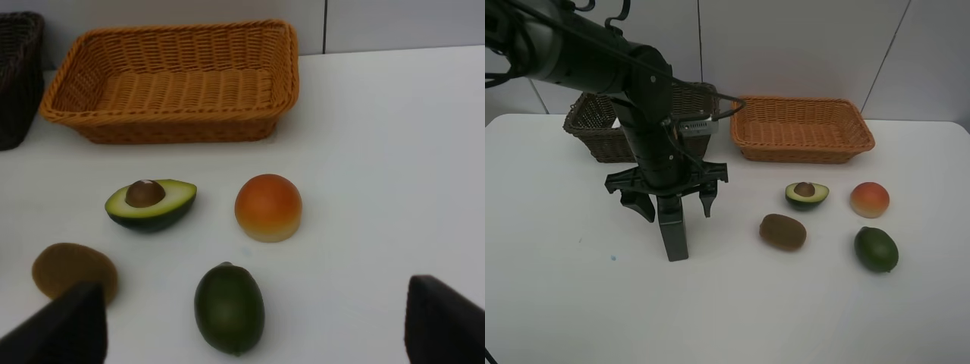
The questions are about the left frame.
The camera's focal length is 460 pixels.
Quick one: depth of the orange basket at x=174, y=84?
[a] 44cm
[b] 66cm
[b] 66cm
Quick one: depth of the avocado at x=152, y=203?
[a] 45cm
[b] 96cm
[a] 45cm
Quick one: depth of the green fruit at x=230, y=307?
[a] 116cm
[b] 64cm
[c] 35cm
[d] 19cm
[c] 35cm
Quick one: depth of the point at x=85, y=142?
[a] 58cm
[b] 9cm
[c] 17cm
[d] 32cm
[a] 58cm
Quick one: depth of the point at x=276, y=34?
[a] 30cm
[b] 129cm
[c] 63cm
[c] 63cm
